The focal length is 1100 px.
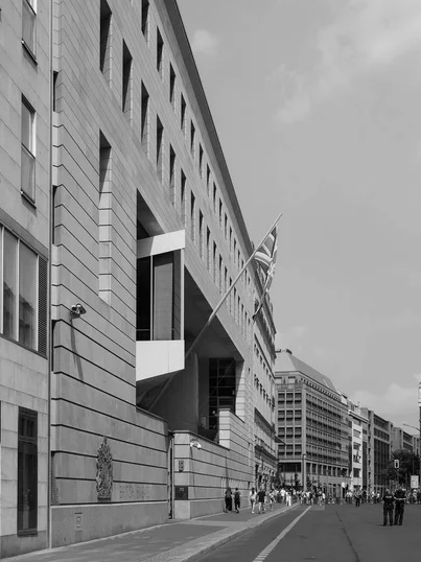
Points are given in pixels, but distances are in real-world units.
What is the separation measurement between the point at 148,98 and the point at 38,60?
14560 millimetres

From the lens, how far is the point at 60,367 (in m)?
24.9

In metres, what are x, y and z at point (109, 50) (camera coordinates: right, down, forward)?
(-2.95, -6.71, 32.02)

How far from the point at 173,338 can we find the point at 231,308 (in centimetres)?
2944

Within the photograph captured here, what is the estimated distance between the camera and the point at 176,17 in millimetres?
44278

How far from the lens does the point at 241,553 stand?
2454 centimetres

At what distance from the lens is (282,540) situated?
30.0 meters

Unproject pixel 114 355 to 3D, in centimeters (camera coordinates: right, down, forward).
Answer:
(-272, 212, 3108)

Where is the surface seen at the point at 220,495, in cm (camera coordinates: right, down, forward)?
(59, 1223, 6243)

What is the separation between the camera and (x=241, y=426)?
7520 centimetres

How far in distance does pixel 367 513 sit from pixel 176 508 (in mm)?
22143

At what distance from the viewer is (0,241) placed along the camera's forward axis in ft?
69.4

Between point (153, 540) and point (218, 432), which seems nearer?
point (153, 540)

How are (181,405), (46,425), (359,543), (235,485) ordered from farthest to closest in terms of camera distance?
(235,485) > (181,405) > (359,543) > (46,425)

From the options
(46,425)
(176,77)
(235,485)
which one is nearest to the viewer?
(46,425)

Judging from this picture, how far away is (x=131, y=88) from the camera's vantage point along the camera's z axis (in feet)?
116

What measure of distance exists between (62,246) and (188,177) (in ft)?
80.0

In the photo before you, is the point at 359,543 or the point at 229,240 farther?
the point at 229,240

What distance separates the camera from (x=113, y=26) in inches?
1271

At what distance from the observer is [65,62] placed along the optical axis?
26213 millimetres

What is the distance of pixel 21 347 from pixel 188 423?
3912cm

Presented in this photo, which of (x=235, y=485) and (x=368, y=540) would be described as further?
(x=235, y=485)

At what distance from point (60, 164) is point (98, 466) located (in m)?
8.36
